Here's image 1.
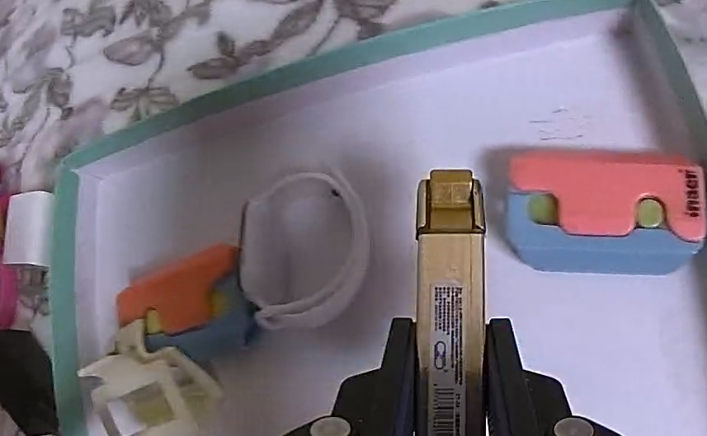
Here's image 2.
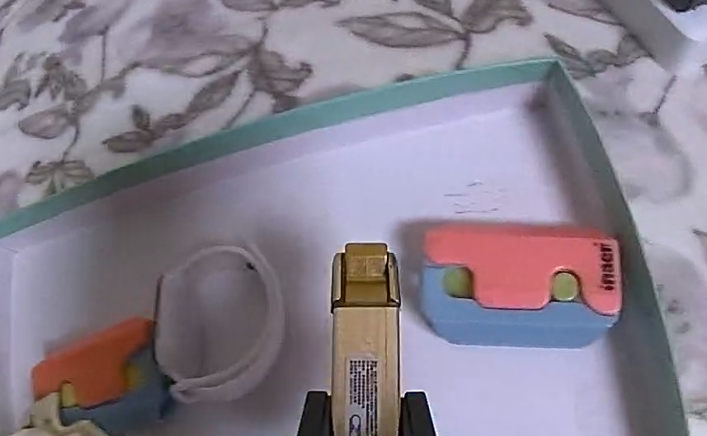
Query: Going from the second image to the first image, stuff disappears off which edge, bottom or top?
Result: Top
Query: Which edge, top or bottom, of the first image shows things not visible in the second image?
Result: Bottom
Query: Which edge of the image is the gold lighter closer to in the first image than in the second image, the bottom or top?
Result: Top
